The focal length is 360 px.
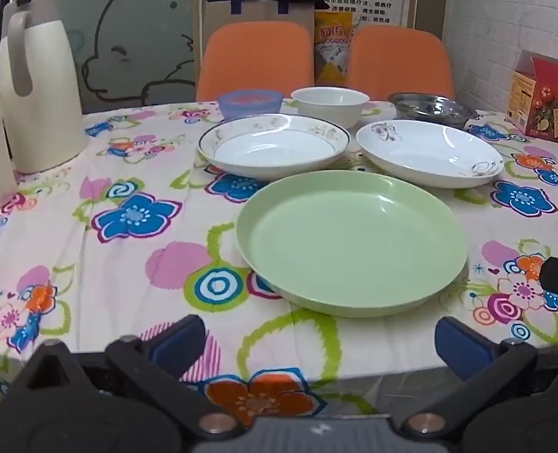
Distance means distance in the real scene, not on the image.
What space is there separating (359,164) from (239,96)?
24.9 centimetres

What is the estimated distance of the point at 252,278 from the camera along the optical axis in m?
0.25

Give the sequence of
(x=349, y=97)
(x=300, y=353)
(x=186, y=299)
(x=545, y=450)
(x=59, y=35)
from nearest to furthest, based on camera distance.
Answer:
(x=545, y=450) < (x=300, y=353) < (x=186, y=299) < (x=59, y=35) < (x=349, y=97)

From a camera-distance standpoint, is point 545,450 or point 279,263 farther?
point 279,263

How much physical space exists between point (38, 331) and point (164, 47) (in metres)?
1.57

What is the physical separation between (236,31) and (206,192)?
0.85 meters

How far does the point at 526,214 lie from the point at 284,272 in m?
0.27

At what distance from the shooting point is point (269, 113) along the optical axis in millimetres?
495

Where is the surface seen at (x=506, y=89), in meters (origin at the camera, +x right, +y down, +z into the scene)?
(0.703, -0.444, 0.901)

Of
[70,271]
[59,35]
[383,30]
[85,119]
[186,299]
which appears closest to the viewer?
[186,299]

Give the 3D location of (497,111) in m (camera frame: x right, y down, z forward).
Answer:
(0.705, -0.387, 0.965)

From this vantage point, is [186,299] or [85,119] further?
[85,119]

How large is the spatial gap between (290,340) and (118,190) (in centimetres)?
27.0

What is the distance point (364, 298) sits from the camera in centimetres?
22.9

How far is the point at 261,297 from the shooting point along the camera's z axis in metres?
0.23

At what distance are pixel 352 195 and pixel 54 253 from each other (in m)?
0.29

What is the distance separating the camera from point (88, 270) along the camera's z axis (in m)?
0.26

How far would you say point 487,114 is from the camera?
632 mm

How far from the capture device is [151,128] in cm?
54.7

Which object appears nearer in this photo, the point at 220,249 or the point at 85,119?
the point at 220,249

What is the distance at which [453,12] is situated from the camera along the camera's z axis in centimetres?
116.8

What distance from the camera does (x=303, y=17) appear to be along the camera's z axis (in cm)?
118.2

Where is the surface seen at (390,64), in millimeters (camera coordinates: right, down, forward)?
(339, -517, 1009)
